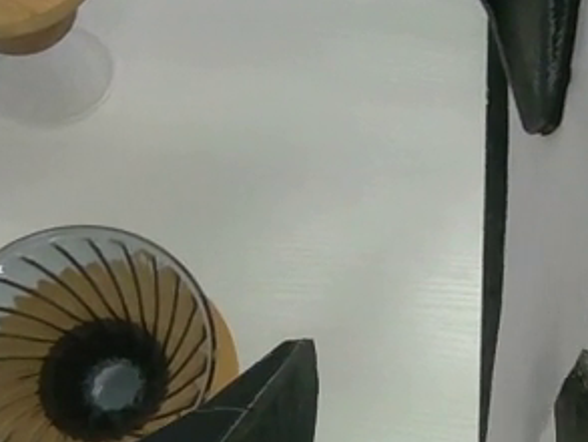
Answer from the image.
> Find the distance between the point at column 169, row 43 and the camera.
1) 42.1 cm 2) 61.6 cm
2
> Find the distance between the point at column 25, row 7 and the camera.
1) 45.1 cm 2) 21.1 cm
1
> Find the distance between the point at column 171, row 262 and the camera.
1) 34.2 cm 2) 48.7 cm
1
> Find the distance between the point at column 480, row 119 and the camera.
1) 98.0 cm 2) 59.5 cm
2
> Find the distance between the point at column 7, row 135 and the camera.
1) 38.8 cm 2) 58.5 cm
2
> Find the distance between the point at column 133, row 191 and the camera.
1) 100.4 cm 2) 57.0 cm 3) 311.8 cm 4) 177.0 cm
2
